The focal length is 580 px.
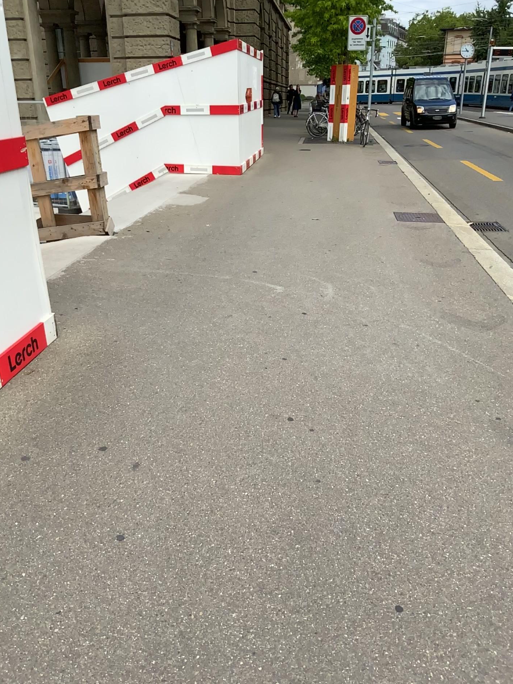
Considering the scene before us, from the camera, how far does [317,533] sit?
1.95 m

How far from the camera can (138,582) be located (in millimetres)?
1739

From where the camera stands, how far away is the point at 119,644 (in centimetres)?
155

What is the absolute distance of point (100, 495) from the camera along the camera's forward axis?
2106 mm

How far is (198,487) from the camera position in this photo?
2164mm

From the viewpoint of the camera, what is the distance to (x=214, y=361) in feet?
10.3

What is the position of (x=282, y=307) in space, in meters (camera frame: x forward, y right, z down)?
(3.94, 0.18, -0.24)

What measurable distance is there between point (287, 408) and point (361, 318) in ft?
4.21

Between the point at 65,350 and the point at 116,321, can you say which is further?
the point at 116,321

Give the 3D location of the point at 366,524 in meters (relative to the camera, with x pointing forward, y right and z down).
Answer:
(1.99, 0.38, 0.63)

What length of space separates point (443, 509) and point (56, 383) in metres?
1.89

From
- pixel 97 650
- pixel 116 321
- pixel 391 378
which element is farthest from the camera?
pixel 116 321

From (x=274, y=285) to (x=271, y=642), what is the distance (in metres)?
3.06

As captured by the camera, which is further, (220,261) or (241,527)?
(220,261)

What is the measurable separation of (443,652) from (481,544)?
472 millimetres

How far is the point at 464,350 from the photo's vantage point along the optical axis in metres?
3.33

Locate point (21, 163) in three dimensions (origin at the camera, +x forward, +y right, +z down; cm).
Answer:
(291, -118, -90)

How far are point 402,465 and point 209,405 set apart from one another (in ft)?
3.03

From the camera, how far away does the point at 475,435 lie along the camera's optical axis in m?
2.52

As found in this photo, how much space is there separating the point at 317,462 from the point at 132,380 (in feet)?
3.61

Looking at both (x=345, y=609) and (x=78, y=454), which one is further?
(x=78, y=454)

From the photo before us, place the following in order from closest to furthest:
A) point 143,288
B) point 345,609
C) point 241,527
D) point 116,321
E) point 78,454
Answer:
point 345,609 → point 241,527 → point 78,454 → point 116,321 → point 143,288

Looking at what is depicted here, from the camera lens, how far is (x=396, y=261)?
497 cm
